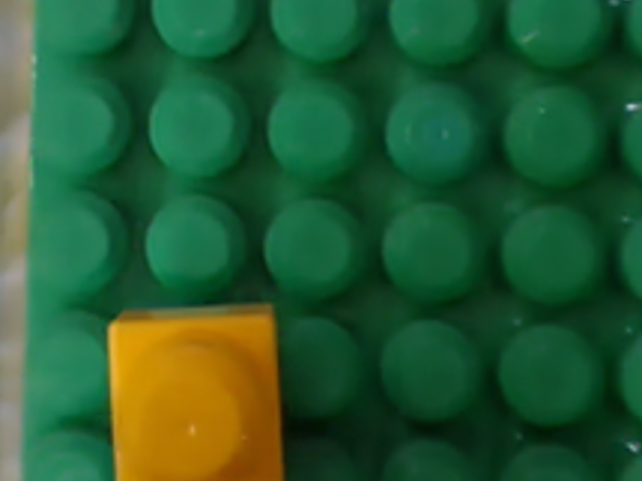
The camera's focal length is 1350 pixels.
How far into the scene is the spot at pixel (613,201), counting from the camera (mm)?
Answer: 367 millimeters.
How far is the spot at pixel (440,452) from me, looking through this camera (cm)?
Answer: 36.2 centimeters.
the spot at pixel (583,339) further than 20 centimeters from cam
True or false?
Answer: True.
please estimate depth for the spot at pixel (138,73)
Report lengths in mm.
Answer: 357 millimeters.
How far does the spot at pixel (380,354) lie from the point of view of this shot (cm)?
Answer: 36.4 centimeters.
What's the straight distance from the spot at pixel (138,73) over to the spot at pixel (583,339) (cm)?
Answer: 13.7 centimeters.
